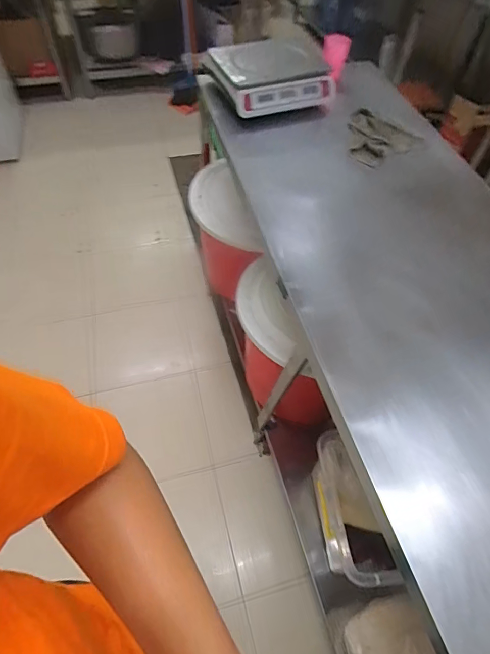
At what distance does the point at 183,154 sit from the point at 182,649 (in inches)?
107.51

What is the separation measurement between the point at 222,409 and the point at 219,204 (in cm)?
79.4

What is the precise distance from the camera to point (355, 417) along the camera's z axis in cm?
90.6

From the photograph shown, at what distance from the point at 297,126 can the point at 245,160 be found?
229 mm

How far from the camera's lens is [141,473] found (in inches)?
12.84

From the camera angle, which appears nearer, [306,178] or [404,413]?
[404,413]

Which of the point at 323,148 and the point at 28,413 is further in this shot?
the point at 323,148

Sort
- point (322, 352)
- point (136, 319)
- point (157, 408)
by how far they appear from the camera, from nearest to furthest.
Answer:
point (322, 352), point (157, 408), point (136, 319)

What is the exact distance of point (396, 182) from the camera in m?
1.10

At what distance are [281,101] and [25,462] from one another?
122.3cm

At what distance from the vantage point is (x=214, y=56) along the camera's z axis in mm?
1197

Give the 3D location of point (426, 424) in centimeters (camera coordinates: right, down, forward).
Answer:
(41.7, 22.3, 88.6)

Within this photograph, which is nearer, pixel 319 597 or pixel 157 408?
pixel 319 597

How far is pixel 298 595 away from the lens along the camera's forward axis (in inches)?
46.53

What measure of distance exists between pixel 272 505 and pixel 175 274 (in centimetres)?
108.2

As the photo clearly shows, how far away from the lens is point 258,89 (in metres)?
1.13

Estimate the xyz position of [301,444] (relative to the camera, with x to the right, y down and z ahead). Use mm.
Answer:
(195, 406, 1340)

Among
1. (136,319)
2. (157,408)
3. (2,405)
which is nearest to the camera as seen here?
(2,405)

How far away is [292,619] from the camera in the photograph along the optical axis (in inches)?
46.00

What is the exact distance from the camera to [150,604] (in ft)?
0.86

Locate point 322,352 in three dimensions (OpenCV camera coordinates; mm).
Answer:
(168, 56, 836)

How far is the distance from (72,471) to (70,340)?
1.68m

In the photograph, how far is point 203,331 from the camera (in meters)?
1.66
